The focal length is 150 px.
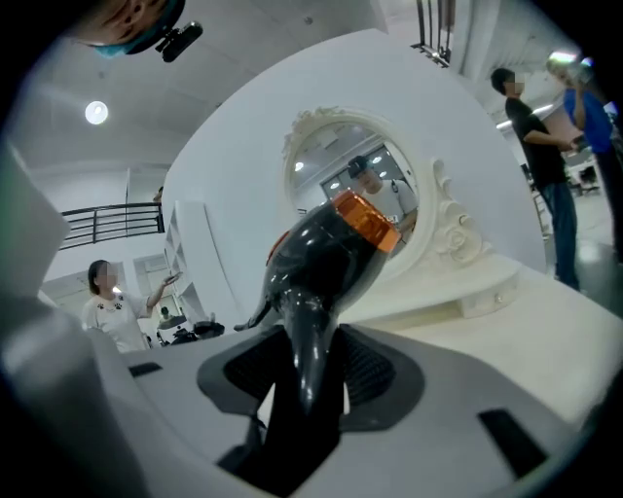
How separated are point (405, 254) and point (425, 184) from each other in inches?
8.41

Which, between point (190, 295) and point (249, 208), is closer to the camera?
point (249, 208)

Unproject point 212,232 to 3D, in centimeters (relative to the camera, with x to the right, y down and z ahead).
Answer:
(-70.7, -11.6, 92.4)

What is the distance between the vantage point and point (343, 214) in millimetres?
97

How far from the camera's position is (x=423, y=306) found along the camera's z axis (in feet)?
1.110

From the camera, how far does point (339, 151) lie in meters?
0.484

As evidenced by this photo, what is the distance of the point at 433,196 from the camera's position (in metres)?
0.331

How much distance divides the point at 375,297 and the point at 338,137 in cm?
59.0

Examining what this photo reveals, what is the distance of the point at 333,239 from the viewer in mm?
98

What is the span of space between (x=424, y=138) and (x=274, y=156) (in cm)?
58.2

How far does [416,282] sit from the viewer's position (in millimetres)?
388

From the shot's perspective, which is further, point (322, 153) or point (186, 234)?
point (186, 234)

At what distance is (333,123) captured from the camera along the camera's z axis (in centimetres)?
44.4

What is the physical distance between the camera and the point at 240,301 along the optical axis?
34.19 inches

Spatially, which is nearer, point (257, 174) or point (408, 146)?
point (408, 146)

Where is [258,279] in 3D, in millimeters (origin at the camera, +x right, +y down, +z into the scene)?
(-293, 165, 763)

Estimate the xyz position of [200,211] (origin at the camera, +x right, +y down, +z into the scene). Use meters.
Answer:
(-0.861, -0.290, 0.950)

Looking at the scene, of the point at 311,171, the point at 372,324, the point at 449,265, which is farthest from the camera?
the point at 311,171

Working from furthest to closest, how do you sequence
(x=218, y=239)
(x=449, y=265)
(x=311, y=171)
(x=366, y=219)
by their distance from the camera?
(x=218, y=239) > (x=311, y=171) > (x=449, y=265) > (x=366, y=219)

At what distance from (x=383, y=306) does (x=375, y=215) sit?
426 mm

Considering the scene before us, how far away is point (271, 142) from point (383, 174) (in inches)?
20.61

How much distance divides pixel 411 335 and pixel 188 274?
1240 millimetres

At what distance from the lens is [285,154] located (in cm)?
54.0
